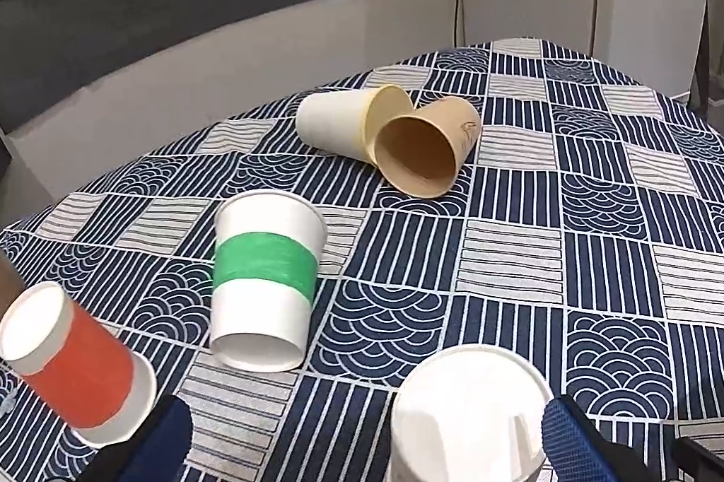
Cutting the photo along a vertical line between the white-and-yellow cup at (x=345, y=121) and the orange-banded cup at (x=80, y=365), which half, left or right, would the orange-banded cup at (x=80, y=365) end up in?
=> Left.
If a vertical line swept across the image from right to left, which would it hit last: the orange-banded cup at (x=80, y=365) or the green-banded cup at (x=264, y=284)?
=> The orange-banded cup.
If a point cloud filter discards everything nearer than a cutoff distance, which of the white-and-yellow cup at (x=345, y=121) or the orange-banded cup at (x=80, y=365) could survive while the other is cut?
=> The white-and-yellow cup.
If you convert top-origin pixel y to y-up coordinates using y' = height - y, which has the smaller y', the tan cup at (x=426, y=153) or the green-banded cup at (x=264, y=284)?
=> The green-banded cup.
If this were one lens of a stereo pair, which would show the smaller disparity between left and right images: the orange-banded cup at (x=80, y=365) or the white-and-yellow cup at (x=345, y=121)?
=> The white-and-yellow cup.
